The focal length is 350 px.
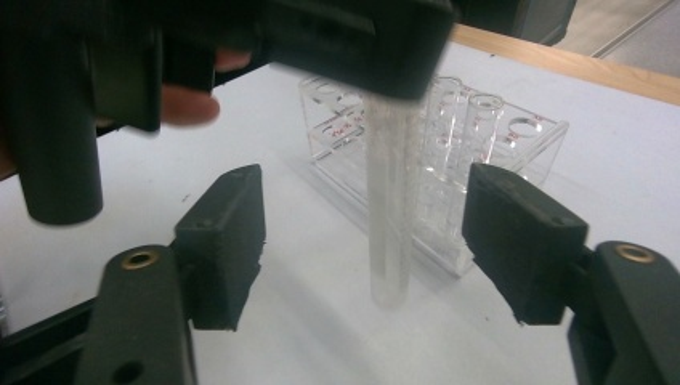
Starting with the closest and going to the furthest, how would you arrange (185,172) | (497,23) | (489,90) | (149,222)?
(149,222) < (185,172) < (489,90) < (497,23)

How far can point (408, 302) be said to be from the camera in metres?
0.20

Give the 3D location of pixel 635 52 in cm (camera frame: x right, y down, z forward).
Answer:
(149.9, -70.9, 175.2)

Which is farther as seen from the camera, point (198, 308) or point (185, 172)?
point (185, 172)

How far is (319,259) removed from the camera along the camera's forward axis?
230 millimetres

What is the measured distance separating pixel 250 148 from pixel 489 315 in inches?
9.26

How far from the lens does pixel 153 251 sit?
0.227 feet

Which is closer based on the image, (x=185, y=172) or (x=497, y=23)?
(x=185, y=172)

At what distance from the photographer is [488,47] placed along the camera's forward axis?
46.4cm

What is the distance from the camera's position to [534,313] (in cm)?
7.9

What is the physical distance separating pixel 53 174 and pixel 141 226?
15.6 cm

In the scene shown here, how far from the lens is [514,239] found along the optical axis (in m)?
0.08

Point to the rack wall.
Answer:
(340, 124)

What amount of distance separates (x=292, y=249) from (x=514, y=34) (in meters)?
1.48

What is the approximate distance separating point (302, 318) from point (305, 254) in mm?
45

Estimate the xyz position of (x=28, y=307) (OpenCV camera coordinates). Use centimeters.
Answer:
(-20.0, 7.4, 22.3)

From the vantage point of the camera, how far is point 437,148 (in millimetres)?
186

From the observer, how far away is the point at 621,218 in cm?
23.0
